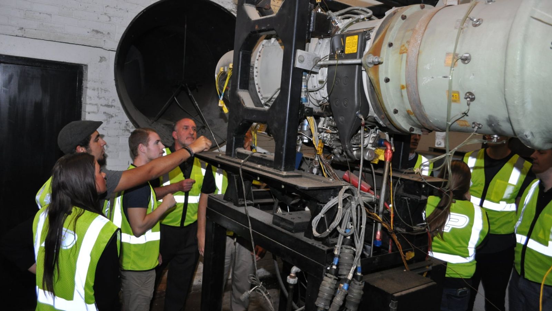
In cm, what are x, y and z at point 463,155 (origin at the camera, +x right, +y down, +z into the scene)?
(178, 0, 376)

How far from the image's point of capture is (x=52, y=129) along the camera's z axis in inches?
126

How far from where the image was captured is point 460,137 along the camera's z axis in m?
4.17

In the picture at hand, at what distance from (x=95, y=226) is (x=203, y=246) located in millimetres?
1442

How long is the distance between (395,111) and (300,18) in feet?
1.69

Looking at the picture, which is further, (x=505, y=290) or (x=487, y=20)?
(x=505, y=290)

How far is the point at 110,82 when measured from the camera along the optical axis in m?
3.34

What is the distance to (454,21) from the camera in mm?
1280

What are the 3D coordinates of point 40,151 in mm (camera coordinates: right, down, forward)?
(-1886, -36, 3163)

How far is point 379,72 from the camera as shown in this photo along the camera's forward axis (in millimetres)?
1427

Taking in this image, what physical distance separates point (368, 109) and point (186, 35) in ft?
8.07

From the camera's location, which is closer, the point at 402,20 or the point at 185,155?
the point at 402,20

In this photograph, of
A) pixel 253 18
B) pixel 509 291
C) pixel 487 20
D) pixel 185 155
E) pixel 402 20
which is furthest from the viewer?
pixel 509 291

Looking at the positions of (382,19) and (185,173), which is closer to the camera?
(382,19)

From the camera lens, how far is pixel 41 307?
5.90ft

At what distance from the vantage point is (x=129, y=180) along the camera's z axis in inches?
92.4

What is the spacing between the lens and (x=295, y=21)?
153 centimetres

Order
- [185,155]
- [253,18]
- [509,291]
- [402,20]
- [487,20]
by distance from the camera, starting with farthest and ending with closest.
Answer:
[509,291] → [185,155] → [253,18] → [402,20] → [487,20]

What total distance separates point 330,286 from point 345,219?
23 cm

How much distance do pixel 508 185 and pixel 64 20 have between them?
373cm

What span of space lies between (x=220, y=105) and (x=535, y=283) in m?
2.35

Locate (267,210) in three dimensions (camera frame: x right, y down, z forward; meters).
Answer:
(-0.05, 0.30, 2.19)

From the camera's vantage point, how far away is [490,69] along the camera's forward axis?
3.82ft
